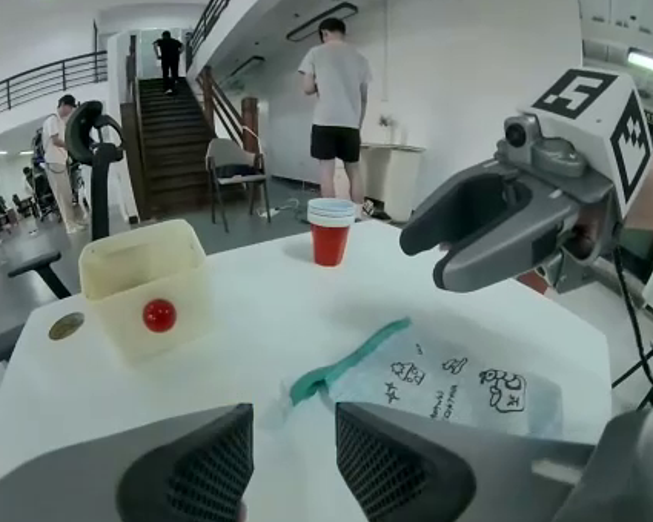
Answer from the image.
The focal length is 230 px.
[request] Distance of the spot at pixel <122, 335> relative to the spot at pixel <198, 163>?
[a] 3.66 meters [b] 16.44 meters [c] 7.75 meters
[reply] [a] 3.66 meters
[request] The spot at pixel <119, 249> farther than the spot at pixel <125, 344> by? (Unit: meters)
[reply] 0.03 meters
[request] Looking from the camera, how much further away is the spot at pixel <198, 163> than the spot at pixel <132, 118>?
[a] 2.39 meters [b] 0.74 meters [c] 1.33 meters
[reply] [c] 1.33 meters
